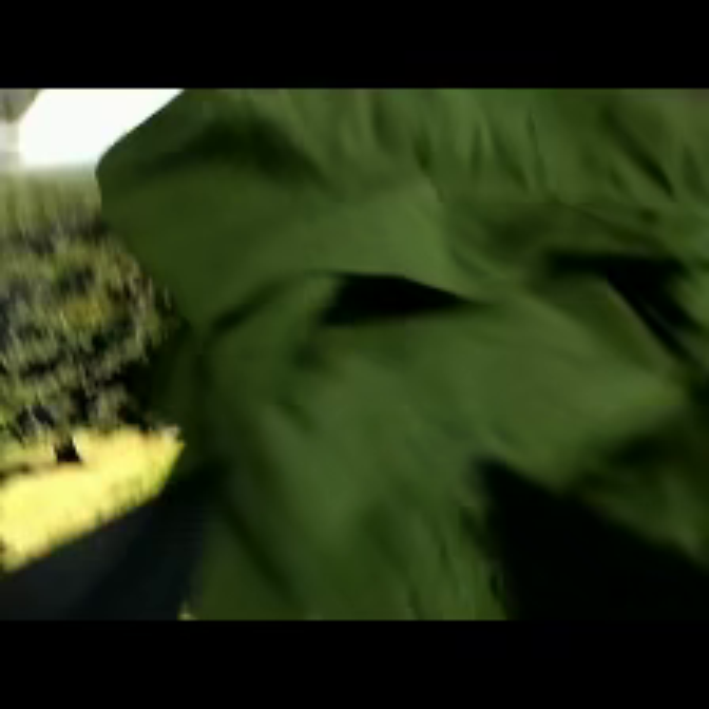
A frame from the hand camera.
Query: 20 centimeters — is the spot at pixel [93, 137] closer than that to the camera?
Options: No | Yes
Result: No
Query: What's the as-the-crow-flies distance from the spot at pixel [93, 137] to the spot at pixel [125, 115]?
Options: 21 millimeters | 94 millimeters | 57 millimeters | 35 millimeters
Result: 21 millimeters
